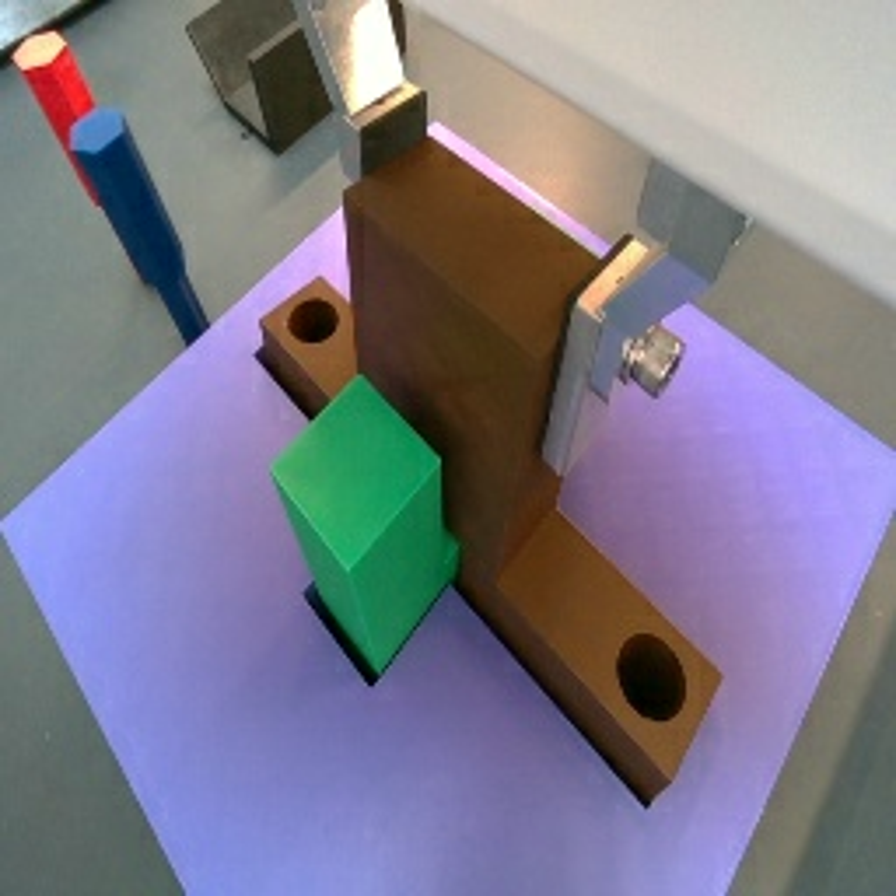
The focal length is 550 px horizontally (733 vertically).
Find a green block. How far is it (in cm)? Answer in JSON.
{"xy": [358, 491], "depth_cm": 13.2}
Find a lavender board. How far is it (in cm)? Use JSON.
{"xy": [162, 561], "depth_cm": 18.7}
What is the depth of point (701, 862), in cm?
14.5
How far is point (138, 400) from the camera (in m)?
0.215
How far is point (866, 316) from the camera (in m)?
0.281
